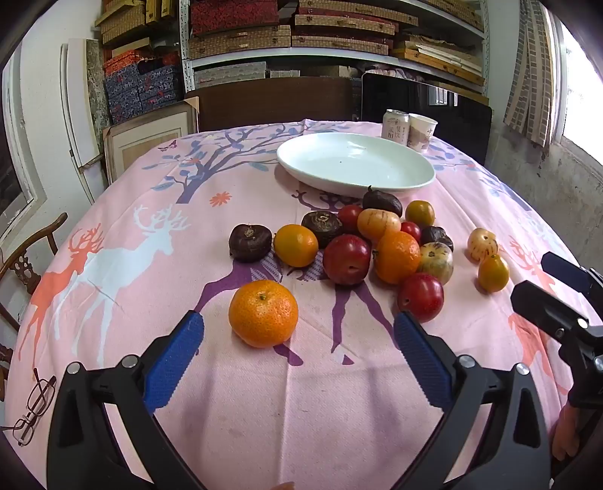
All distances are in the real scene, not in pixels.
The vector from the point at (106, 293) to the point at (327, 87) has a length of 1.276m.
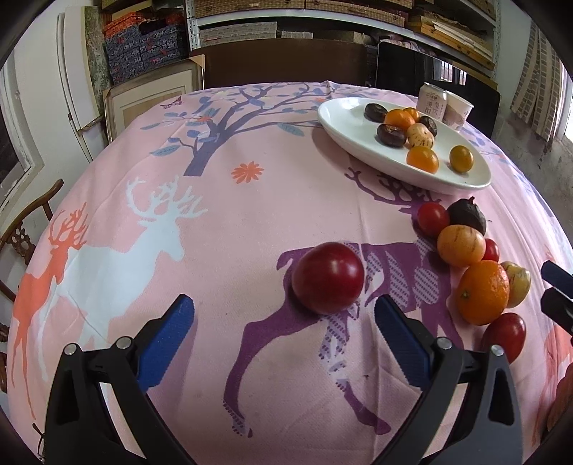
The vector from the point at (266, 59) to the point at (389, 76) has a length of 1.897m.
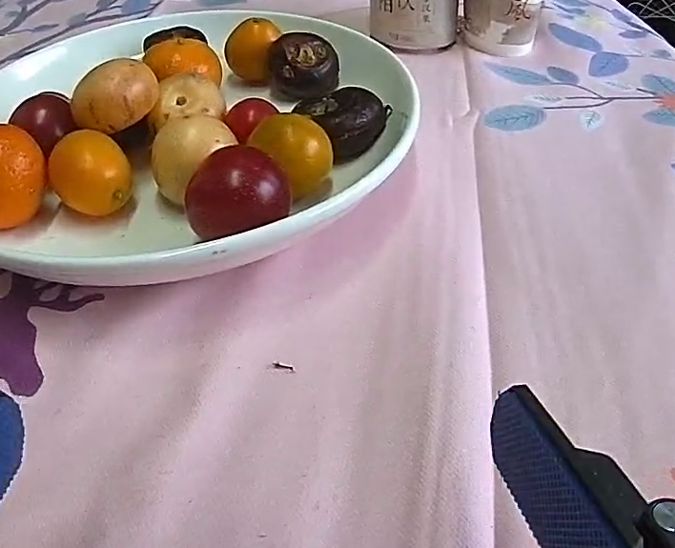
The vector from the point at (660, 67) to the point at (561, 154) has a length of 0.161m.
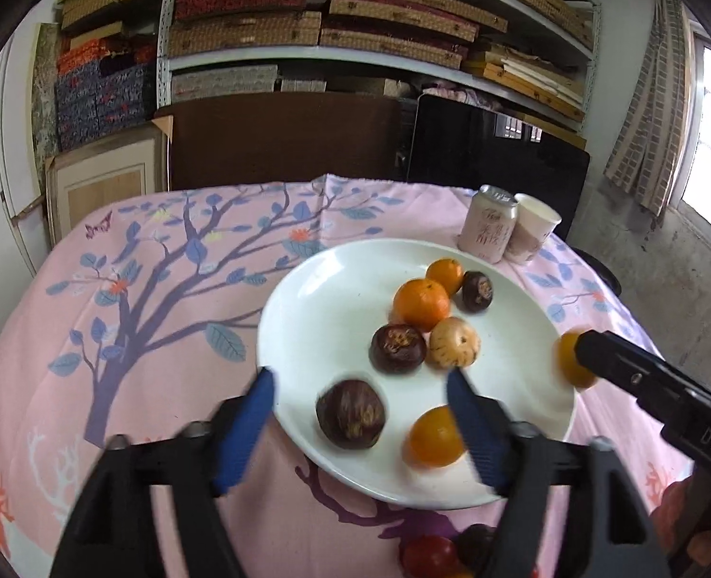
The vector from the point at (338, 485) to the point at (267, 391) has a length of 0.098m.
